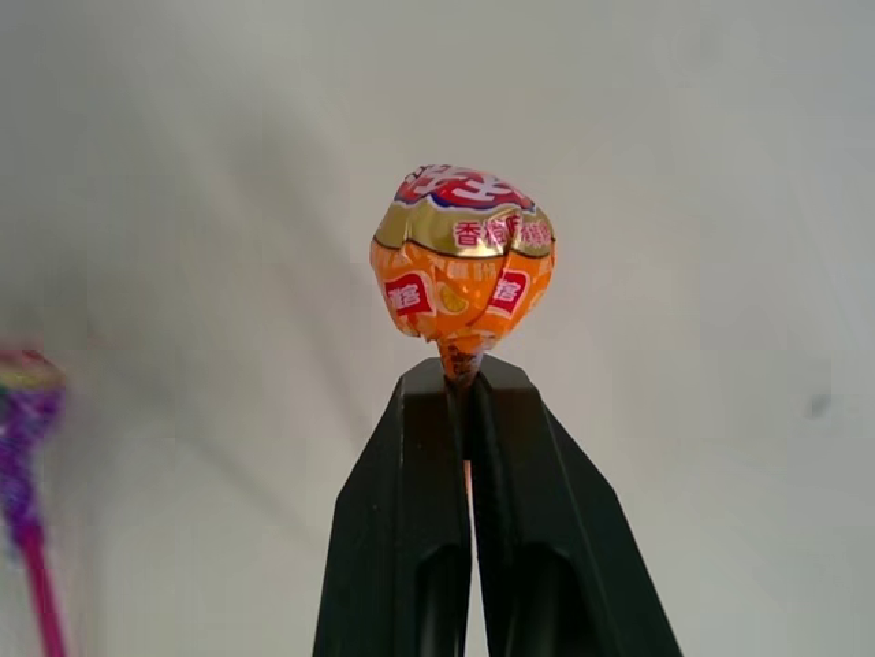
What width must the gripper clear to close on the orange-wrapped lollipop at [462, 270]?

1.1 in.

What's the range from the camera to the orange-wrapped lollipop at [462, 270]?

3.1 in.

